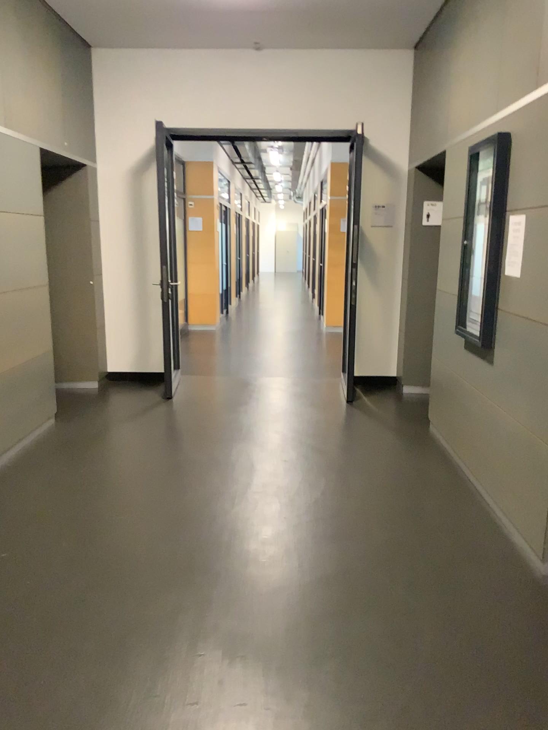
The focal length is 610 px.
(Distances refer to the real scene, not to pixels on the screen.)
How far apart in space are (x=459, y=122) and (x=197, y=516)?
9.56ft

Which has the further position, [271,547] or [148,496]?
[148,496]

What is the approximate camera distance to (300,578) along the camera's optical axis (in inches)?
103

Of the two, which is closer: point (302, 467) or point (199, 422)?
point (302, 467)

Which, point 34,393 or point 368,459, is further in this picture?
point 34,393

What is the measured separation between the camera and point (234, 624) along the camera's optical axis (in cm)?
231

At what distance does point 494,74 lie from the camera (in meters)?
3.26

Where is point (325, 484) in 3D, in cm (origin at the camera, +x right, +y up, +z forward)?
(30, -73, 363)

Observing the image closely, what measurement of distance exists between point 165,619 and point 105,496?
4.04 ft

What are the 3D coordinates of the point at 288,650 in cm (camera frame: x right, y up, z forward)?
(5, -102, 216)

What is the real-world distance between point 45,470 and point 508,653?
2.80 metres

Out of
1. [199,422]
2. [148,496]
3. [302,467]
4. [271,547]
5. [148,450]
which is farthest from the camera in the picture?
[199,422]

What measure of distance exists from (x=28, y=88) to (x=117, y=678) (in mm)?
3798

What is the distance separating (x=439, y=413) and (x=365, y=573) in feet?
6.75

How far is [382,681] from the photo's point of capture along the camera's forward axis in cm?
202

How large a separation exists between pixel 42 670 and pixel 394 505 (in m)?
1.96

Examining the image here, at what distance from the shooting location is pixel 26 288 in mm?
4188

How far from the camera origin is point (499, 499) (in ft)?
10.3

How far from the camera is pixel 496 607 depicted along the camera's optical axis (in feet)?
7.97

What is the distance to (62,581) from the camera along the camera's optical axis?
2586 millimetres

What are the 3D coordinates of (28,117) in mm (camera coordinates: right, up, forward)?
(-1686, 1683, 4156)

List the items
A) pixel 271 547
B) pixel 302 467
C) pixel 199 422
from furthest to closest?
1. pixel 199 422
2. pixel 302 467
3. pixel 271 547

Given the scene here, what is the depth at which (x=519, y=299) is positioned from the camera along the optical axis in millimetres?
2959
